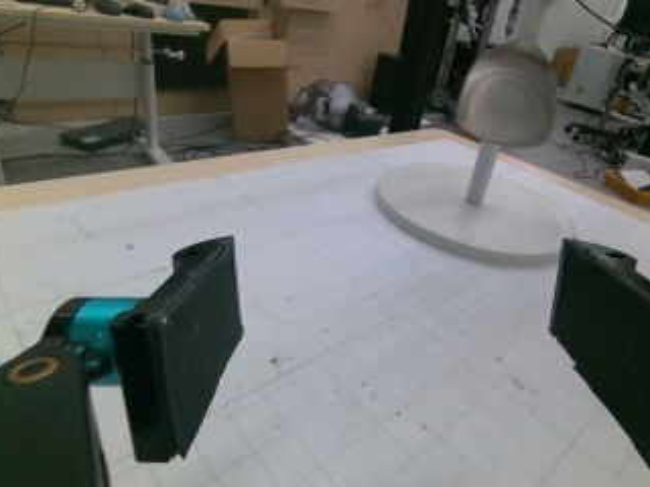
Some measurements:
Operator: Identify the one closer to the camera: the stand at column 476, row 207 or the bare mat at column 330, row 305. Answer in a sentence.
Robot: Of the two, the stand at column 476, row 207 and the bare mat at column 330, row 305, the one nearest the camera is the bare mat.
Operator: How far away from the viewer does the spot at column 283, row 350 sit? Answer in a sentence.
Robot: The spot at column 283, row 350 lies at roughly 10.3 inches from the camera.
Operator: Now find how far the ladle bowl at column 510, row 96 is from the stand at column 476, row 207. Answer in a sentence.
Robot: A straight line from the stand at column 476, row 207 to the ladle bowl at column 510, row 96 would be 4.7 inches long.
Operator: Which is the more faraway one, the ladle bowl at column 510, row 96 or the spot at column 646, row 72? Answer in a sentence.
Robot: Between the ladle bowl at column 510, row 96 and the spot at column 646, row 72, the greater distance from the camera belongs to the spot at column 646, row 72.
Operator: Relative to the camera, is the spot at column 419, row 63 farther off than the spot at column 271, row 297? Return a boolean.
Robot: true
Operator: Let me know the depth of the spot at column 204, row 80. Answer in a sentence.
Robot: In this image, the depth of the spot at column 204, row 80 is roughly 98.2 inches.
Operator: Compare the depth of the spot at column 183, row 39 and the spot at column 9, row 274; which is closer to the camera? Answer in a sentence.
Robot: Of the spot at column 183, row 39 and the spot at column 9, row 274, the lower depth value goes to the spot at column 9, row 274.
